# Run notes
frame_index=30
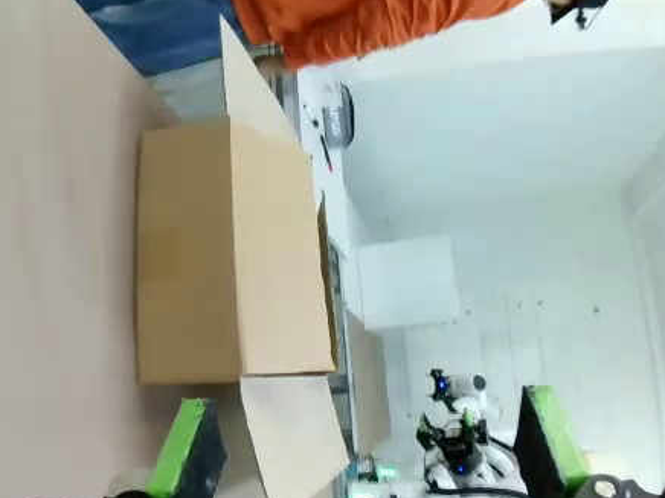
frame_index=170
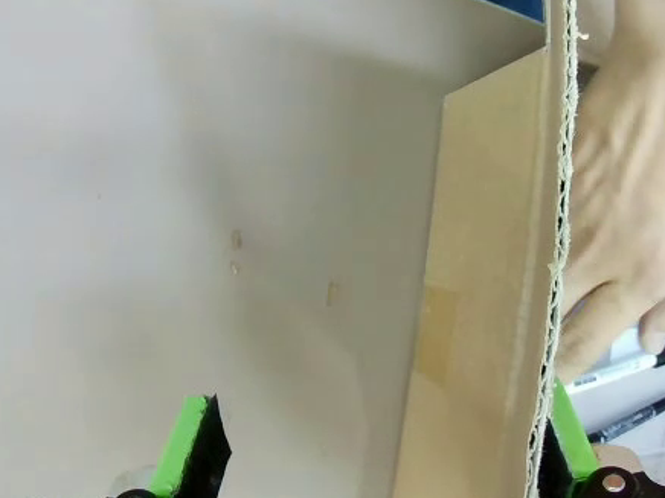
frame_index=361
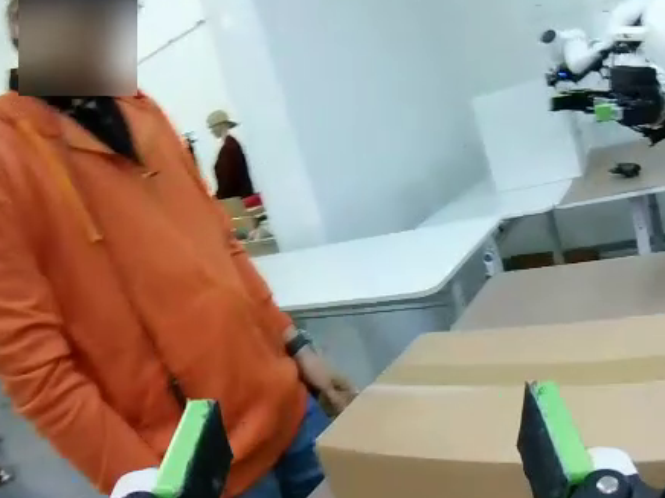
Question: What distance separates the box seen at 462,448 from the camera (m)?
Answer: Around 0.41 m.

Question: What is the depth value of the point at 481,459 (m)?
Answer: 0.39 m from the camera.

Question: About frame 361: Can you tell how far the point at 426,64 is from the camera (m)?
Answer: Looks like 2.71 m.

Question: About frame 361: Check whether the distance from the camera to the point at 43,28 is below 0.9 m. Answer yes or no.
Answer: Yes

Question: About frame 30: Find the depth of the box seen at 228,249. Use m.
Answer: The box seen at 228,249 sits about 0.47 m away.

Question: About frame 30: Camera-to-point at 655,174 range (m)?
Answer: Maybe 2.58 m.

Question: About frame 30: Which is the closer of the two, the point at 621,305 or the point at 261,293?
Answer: Looks like the point at 261,293.

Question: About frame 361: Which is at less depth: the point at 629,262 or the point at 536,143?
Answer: The point at 629,262 is closer.

